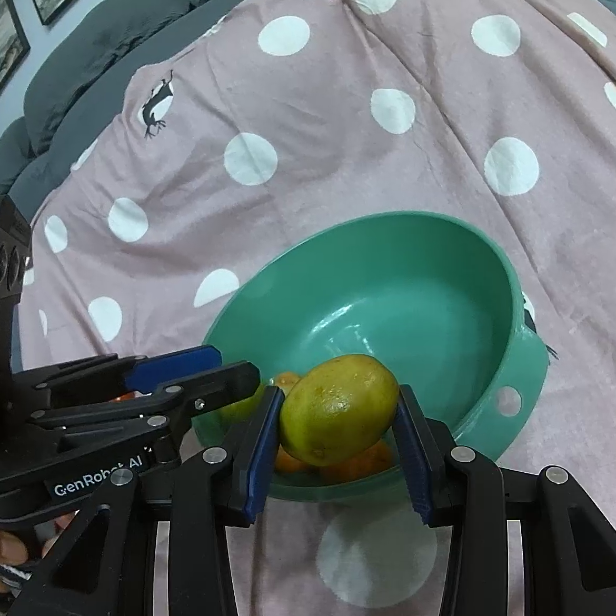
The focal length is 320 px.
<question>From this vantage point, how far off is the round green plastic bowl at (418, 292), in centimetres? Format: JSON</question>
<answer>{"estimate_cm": 25.8}</answer>
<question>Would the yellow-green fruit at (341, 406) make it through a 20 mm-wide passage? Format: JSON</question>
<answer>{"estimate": false}</answer>
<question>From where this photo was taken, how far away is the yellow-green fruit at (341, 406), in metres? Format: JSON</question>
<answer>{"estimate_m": 0.100}</answer>
